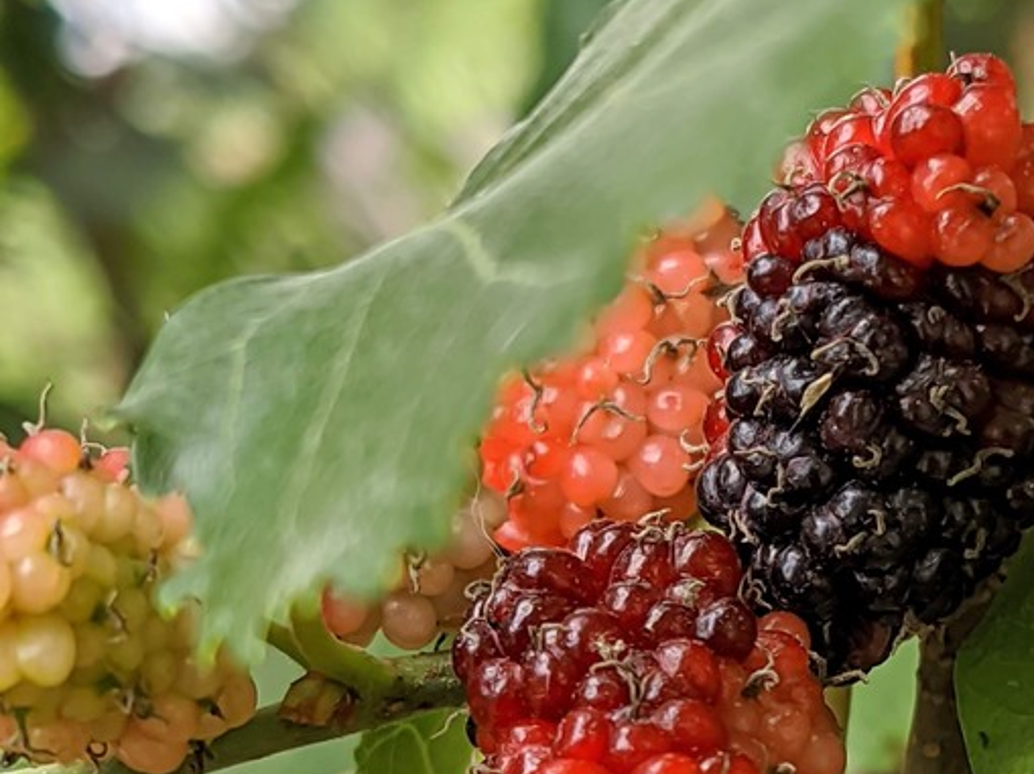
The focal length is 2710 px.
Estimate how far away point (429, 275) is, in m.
0.100
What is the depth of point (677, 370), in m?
0.117
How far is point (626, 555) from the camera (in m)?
0.108
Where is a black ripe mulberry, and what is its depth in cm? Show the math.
Pixel: (907, 360)
Edge pixels: (827, 671), (986, 55)
Size in pixels = sqrt((986 - 827)^2 + (671 - 55)^2) = 636 px
Actual size: about 2.4 cm
Distance from the camera = focal length * actual size / size in pixels = 2710 * 2.4 / 636 = 10.2 cm
